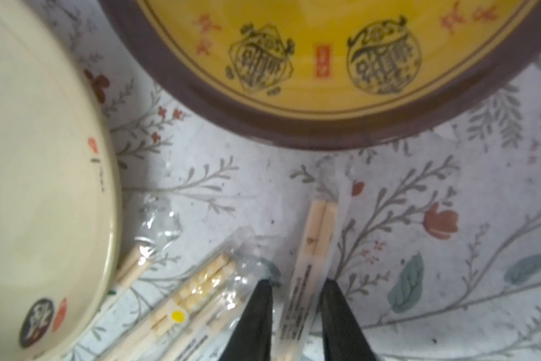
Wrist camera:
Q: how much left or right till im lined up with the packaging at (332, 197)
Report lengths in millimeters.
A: Roughly 13 mm to the right.
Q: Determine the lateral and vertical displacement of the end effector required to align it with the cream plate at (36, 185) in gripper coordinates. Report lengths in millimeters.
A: You'd move 113 mm to the left and 31 mm up.
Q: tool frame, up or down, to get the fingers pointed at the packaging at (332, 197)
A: For pointing at the packaging at (332, 197), the required vertical shift in the gripper frame is up.
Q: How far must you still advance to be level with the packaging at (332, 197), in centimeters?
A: The packaging at (332, 197): 1.4 cm.
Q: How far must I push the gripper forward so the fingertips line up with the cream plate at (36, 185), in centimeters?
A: 2.5 cm forward.
